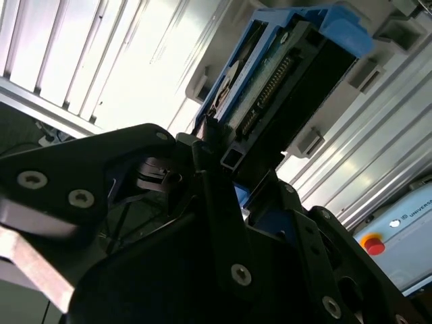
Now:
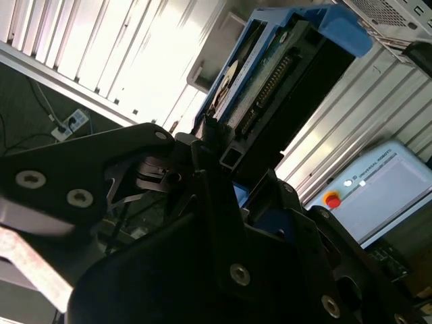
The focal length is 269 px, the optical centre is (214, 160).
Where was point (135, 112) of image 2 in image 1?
hidden
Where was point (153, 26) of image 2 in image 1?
[139, 18]
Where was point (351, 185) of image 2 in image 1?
[399, 225]
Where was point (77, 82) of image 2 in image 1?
[38, 94]
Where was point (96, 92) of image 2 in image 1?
[65, 107]
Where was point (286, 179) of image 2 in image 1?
hidden
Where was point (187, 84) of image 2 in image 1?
[187, 98]
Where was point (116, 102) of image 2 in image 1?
[92, 120]
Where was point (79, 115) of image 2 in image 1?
hidden
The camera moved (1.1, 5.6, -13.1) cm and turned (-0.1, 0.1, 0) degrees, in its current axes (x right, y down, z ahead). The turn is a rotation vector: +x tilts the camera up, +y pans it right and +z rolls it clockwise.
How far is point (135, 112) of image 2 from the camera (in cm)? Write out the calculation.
Match in image 1: hidden, so can't triangulate
Estimated depth ≈ 53.6 cm
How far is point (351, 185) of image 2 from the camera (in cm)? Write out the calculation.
Match in image 1: (399, 225)
Lens distortion: small
Without the rotation = (399, 225) rotated by (0.1, -0.1, 0) degrees = (398, 224)
Parallax in x = 398 - 351 = 47 px
Pixels from centre = 398 - 214 = 184 px
Depth = (focal length × move right - pixels from centre × move ahead) / parallax = (269 × 1.1 - 184 × (-13.1)) / 47 = (295.9 - (-2410.4)) / 47 = 2706.3 / 47 = 57.6 cm
